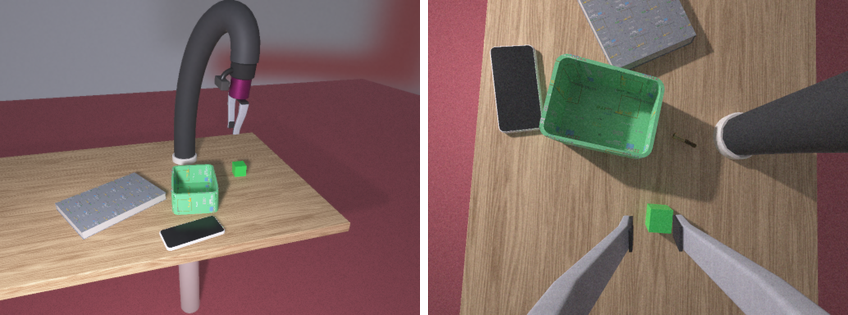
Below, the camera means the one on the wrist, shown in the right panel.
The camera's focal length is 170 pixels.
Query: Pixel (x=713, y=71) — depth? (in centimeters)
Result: About 33.6 cm.
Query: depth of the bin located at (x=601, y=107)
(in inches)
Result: Approximately 12.0 in.
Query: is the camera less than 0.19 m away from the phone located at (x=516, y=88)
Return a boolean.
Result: False
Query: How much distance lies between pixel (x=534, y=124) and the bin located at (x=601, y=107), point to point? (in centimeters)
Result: Around 11.9 cm, point to point.
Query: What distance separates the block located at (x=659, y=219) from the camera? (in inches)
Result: It's about 10.8 in away.
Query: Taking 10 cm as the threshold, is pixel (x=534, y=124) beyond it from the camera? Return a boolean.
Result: True
